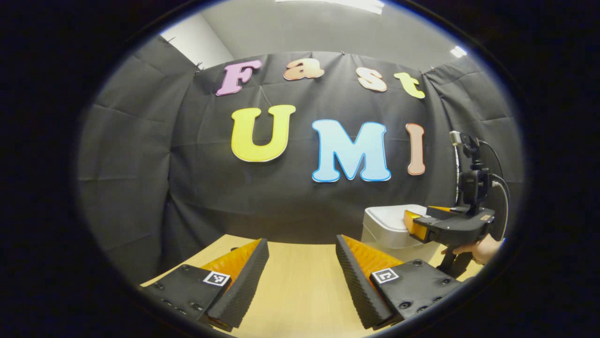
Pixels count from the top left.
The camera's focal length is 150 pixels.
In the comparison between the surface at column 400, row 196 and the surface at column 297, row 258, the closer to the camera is the surface at column 297, row 258.
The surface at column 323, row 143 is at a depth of 0.705 m.
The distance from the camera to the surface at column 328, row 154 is 0.703 m.
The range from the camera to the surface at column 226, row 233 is 0.750 m.
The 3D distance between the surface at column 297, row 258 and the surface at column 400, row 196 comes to 0.658 m.
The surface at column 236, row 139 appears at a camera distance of 0.729 m.
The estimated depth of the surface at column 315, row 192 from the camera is 0.718 m.
